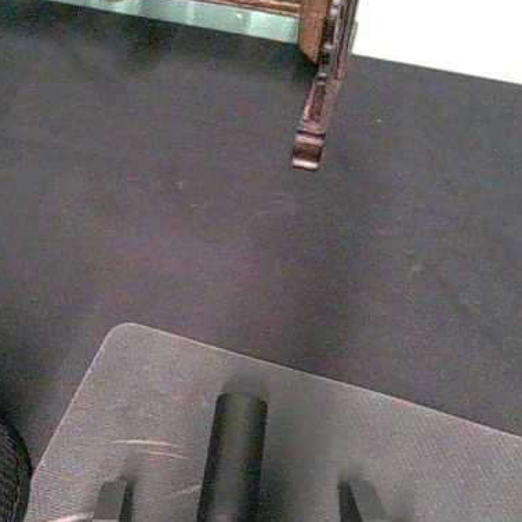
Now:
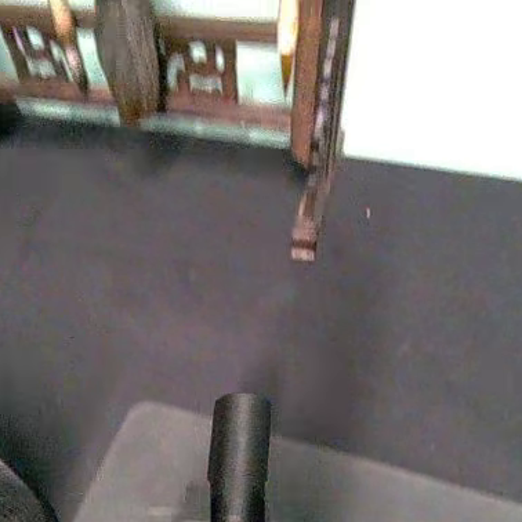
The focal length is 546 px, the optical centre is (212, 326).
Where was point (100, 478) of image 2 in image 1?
[74, 404]
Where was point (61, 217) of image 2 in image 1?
[30, 112]
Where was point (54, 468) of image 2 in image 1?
[23, 392]
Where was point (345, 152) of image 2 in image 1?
[355, 50]
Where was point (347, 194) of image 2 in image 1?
[356, 97]
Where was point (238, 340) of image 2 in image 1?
[231, 255]
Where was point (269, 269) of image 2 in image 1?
[268, 178]
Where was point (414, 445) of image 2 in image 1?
[424, 375]
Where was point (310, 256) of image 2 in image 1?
[314, 165]
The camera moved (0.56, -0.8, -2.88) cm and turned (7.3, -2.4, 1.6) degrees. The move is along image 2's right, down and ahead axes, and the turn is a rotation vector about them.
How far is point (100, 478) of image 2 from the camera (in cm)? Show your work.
In image 1: (74, 404)
Lens distortion: small
Corrected for the turn = (74, 404) rotated by (-7.3, 2.4, -1.6) degrees = (98, 479)
Shift in x = 98 - 100 = -2 px, too small to triangulate
Estimated depth ≈ 23.8 cm
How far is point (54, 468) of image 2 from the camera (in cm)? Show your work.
In image 1: (23, 392)
Lens distortion: small
Corrected for the turn = (23, 392) rotated by (-7.3, 2.4, -1.6) degrees = (47, 468)
Shift in x = 47 - 54 = -7 px, too small to triangulate
Estimated depth ≈ 24.4 cm
